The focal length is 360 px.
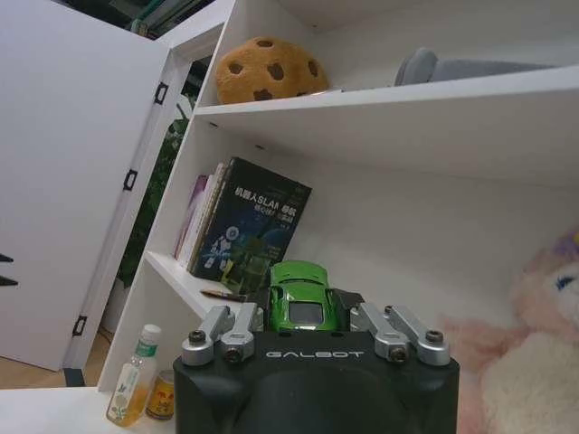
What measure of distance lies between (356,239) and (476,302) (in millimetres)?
238

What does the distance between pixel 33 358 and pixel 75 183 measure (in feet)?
3.527

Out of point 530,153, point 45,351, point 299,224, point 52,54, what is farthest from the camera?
point 45,351

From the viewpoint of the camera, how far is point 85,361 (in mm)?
2212

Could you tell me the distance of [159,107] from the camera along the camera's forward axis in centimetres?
214.1

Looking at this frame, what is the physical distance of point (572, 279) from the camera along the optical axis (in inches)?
12.93

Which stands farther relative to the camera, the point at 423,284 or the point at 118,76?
the point at 118,76

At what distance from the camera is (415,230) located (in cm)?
57.6

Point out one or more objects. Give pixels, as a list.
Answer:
- tiny glossy green toy car (302, 291)

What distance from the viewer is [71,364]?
2.169 meters

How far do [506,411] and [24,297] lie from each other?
2.397 meters

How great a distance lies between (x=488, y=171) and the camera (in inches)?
18.55

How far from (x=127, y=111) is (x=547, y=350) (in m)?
2.208

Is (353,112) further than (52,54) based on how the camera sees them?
No

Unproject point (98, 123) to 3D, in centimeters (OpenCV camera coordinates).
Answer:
(-106.1, -54.4, 199.1)

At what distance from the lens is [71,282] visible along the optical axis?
2084 mm

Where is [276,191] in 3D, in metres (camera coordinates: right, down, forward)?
(-0.019, -0.060, 0.764)

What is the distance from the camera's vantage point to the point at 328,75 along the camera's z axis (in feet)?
2.821
